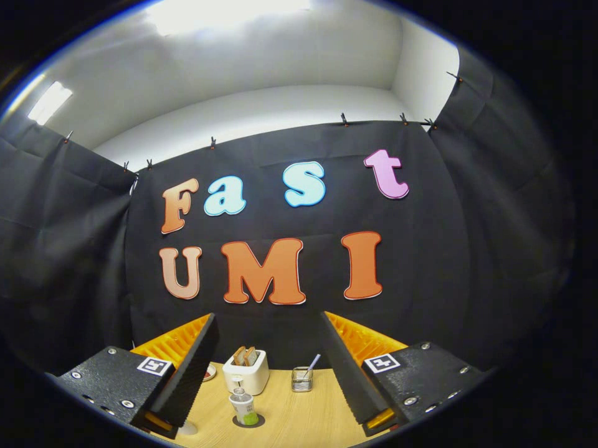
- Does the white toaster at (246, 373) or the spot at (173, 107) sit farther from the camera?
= spot at (173, 107)
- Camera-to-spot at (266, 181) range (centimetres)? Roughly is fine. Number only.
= 86
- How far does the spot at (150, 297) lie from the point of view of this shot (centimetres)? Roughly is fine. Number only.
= 80
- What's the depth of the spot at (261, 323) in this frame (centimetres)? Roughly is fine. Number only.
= 70
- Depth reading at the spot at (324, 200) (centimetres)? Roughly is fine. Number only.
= 79
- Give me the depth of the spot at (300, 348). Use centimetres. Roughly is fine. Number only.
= 65
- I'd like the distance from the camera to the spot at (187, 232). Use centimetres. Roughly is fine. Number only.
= 86
